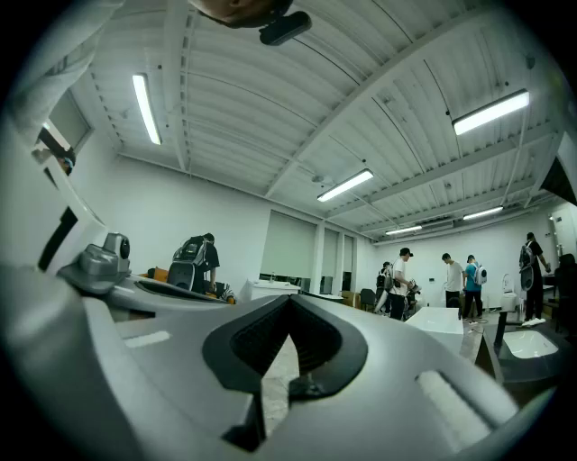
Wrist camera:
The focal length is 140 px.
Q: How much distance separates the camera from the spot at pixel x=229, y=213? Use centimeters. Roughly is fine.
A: 281 cm
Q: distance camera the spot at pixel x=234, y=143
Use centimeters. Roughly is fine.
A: 187 cm
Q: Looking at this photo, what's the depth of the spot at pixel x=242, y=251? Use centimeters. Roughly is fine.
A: 276 cm
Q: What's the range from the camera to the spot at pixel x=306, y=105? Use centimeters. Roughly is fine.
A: 124 cm
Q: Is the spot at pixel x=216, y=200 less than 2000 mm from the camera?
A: No
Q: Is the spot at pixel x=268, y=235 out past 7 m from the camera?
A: No
